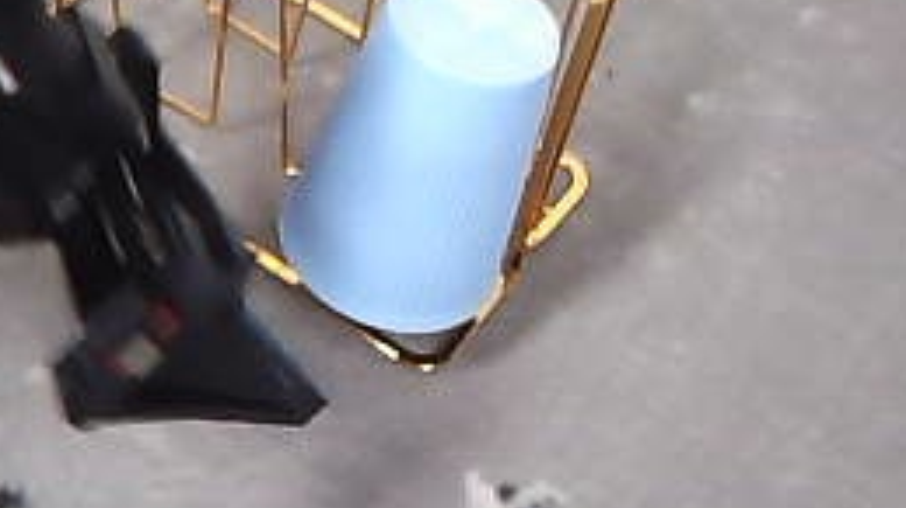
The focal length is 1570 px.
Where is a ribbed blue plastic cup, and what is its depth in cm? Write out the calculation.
Pixel: (400, 211)
Edge pixels: (337, 100), (518, 191)
Size in the image = √((518 − 337)² + (191 − 100)²) = 203 px
Physical size ≈ 6.6 cm
Distance from the camera = focal length × physical size / size in the image = 1570 × 6.6 / 203 = 51.0 cm
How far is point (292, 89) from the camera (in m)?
0.66
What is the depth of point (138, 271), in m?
0.39
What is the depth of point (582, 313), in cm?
60.3
